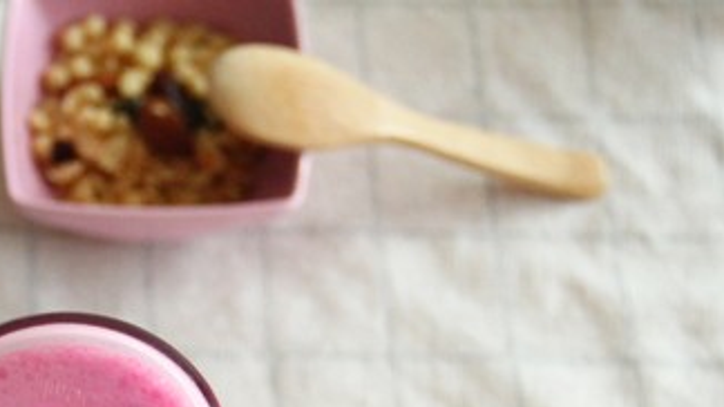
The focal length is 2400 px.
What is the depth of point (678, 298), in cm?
73.9
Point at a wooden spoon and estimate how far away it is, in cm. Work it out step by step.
Position in the image: (372, 117)
Edges: (211, 77), (604, 184)
Size in pixels = sqrt((604 - 211)^2 + (184 - 77)^2) = 407 px
Actual size ≈ 12.3 cm
Depth = focal length * actual size / size in pixels = 2400 * 12.3 / 407 = 72.5 cm
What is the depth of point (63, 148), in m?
0.738
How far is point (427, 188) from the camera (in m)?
0.756
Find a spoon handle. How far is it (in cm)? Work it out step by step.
Position in the image: (501, 155)
Edges: (387, 121), (606, 184)
Size in pixels = sqrt((606 - 387)^2 + (184 - 121)^2) = 228 px
Actual size ≈ 7.1 cm
Depth = focal length * actual size / size in pixels = 2400 * 7.1 / 228 = 74.7 cm
